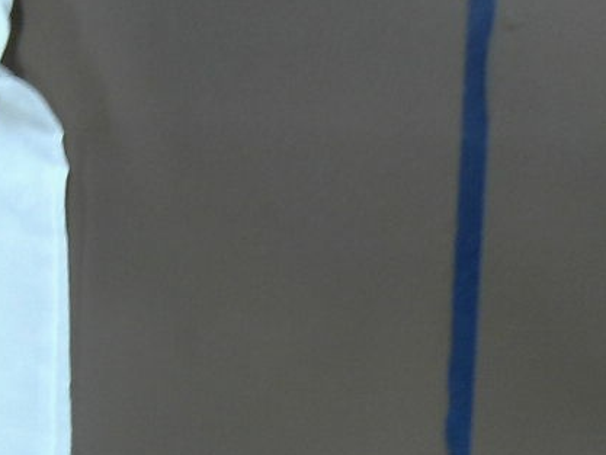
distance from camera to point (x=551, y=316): 246 mm.
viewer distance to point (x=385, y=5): 253 mm.
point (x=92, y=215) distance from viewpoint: 267 mm.
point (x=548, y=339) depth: 246 mm.
